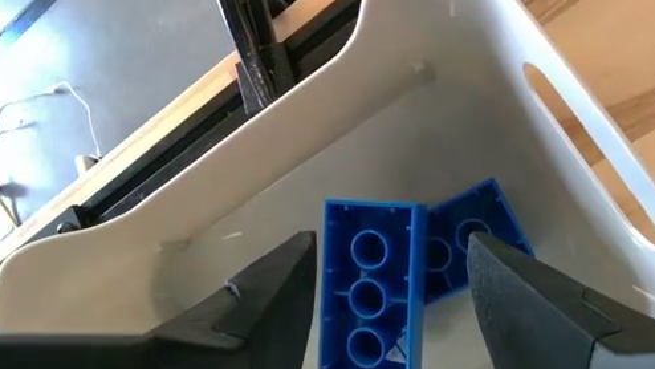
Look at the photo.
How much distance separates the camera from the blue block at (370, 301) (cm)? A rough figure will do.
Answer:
14cm
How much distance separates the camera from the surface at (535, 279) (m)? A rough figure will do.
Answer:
0.08m
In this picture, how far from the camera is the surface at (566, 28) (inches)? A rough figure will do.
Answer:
6in
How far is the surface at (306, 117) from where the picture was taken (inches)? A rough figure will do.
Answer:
7in
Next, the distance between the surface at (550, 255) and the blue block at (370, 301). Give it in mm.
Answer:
76mm
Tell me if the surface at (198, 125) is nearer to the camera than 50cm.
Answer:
yes
